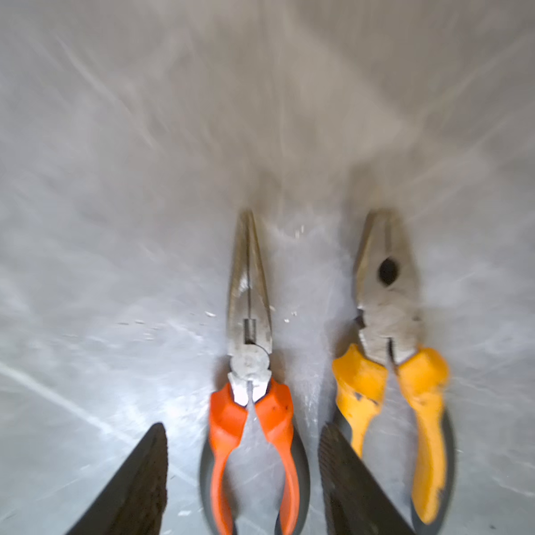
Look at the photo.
the yellow-handled pliers at (388, 324) forward distance from tips along the gripper's axis (centimeters): 3.4
TCP lateral offset to the yellow-handled pliers at (388, 324) (centimeters; use signs: + is left): -5.8
fingers-to-yellow-handled pliers at (388, 324) vertical offset, tool frame (centimeters; count up as positive): +1.7
